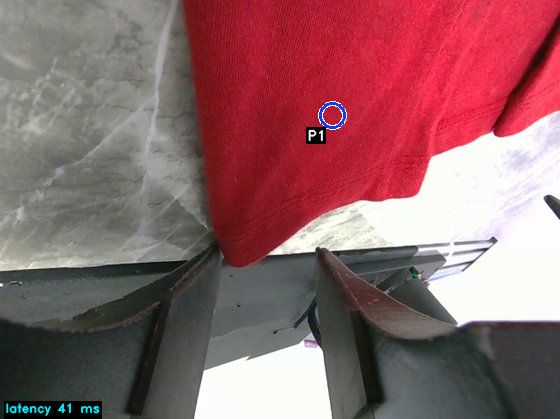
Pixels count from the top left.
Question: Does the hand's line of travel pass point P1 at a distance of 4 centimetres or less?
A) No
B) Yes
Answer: A)

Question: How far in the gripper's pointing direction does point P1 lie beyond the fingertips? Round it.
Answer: 2 centimetres

